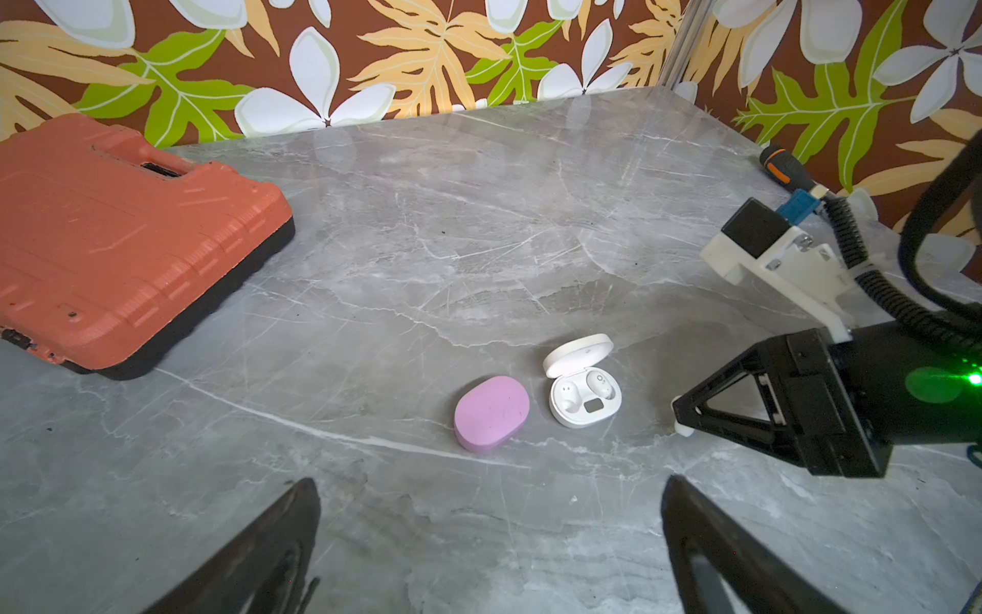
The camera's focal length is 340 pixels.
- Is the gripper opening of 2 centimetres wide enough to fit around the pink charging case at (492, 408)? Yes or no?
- No
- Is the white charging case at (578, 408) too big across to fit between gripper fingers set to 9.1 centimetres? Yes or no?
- No
